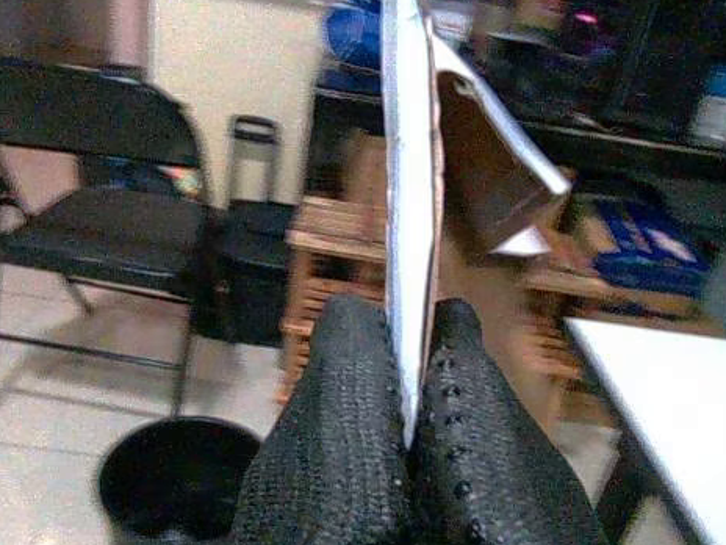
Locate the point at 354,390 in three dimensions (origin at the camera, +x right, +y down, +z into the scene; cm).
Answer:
(-0.1, 1.3, 6.9)

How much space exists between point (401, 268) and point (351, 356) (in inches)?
0.55

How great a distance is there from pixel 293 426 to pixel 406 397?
0.54 inches

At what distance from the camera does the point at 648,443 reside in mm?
389

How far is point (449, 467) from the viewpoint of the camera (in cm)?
6.3

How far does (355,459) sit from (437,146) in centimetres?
4.3

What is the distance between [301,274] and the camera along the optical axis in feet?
3.727

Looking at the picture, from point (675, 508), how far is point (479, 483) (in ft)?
1.154

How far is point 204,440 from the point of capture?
93.2 centimetres

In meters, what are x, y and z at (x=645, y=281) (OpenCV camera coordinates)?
(0.572, 0.017, 1.299)

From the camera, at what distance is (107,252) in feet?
3.522

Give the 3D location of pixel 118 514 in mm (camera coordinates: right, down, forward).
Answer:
(-332, 328, 851)

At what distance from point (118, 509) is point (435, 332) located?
35.41 inches

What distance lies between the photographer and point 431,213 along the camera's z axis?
8.1cm

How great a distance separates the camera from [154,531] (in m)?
0.939

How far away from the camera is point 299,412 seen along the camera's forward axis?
69 millimetres

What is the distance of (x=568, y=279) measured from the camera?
1.110m
